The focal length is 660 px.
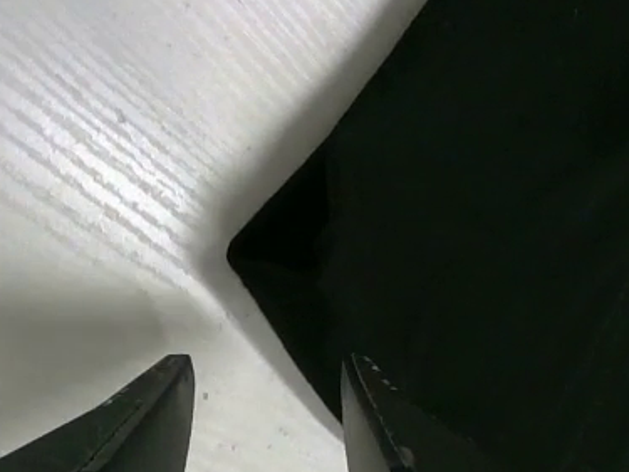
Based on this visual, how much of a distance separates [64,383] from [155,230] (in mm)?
40

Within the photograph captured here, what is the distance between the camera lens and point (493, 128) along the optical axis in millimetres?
215

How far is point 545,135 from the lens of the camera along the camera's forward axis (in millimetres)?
233

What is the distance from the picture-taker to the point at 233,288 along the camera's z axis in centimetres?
16.6

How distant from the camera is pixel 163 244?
15.2 centimetres

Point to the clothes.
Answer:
(549, 172)

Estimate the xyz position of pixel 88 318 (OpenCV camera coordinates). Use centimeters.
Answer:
(-5.1, 1.8, 14.3)

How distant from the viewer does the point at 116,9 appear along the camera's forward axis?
0.14 m

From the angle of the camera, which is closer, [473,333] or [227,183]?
[227,183]

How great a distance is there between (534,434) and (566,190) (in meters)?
0.10

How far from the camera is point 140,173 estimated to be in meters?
0.15

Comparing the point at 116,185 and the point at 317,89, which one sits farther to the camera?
the point at 317,89

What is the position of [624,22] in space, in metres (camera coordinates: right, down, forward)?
(0.114, -0.078, 0.254)

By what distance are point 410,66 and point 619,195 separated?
0.13 meters

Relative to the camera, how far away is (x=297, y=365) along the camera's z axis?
181mm

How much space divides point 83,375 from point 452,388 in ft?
0.42

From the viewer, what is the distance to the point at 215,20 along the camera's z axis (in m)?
0.15

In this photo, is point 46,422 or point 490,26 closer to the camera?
point 46,422
